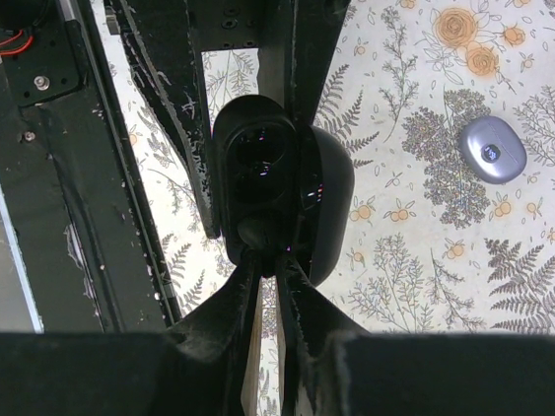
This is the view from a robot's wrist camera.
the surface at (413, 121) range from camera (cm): 40.7
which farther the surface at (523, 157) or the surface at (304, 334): surface at (523, 157)
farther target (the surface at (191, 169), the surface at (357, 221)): surface at (357, 221)
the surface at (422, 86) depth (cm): 40.8
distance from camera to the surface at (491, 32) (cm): 40.7
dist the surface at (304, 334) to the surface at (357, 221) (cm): 33.7
